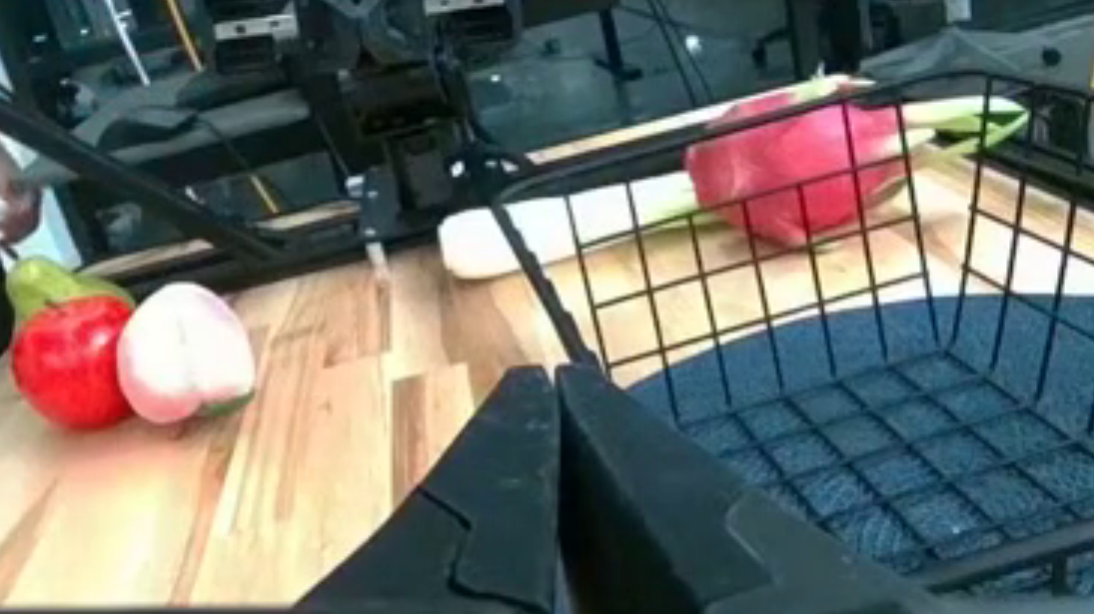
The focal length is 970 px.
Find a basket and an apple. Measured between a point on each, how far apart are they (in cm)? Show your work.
Basket: pixel (1056, 381), depth ≈ 40.2 cm
Apple: pixel (64, 342), depth ≈ 56.5 cm
Offset across the image ≈ 48.3 cm
Depth offset = 56.5 - 40.2 = 16.3 cm
Total distance = sqrt(offset across the image^2 + depth offset^2) = sqrt(48.3^2 + 16.3^2) = 51.0 cm
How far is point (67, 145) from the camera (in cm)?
72.5
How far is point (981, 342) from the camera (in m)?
0.442
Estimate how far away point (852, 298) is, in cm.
50.9
